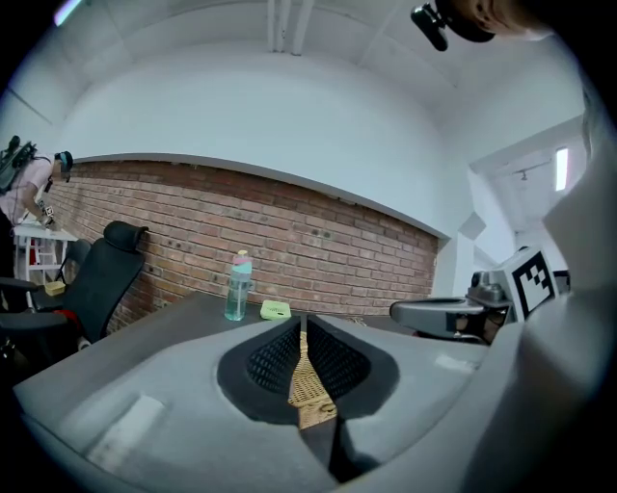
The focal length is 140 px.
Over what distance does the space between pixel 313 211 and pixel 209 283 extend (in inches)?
27.63

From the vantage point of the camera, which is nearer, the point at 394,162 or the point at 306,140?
the point at 306,140

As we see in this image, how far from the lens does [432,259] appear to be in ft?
3.402

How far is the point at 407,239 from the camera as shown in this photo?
0.971 m

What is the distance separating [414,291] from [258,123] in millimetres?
1552

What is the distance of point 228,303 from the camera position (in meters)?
0.500

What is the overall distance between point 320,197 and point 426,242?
0.983m

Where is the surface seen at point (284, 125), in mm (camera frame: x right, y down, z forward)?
(-124, -663, 665)

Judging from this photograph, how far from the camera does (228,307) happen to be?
497 mm

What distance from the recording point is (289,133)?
0.669m

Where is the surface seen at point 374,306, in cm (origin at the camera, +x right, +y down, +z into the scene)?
(45.0, 41.5, 88.0)

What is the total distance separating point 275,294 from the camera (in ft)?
2.461

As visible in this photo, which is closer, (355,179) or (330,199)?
(355,179)

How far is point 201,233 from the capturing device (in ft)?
2.232

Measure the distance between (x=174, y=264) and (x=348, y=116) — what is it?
1.400m

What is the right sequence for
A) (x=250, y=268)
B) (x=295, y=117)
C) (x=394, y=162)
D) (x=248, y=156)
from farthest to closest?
(x=394, y=162), (x=295, y=117), (x=248, y=156), (x=250, y=268)

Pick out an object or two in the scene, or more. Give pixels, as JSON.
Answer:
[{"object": "box", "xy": [306, 380]}]

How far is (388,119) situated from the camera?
851 millimetres
